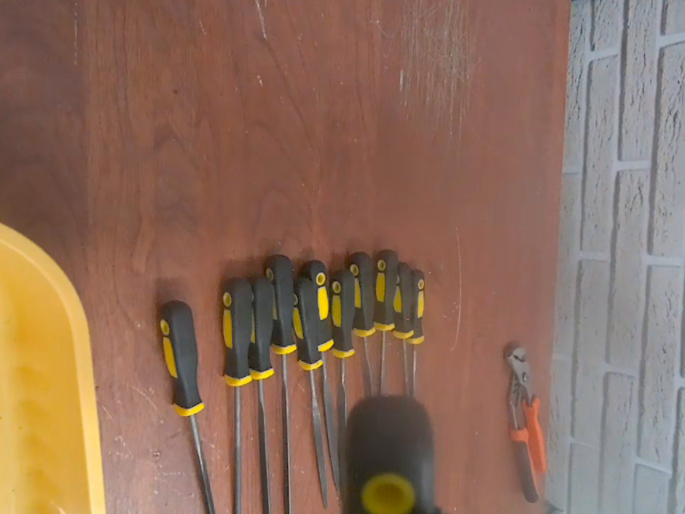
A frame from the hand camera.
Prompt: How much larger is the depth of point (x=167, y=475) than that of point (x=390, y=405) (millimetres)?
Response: That's about 204 mm.

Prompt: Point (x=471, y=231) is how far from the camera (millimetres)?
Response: Roughly 498 mm from the viewpoint.

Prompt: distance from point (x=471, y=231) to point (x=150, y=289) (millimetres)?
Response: Around 325 mm.

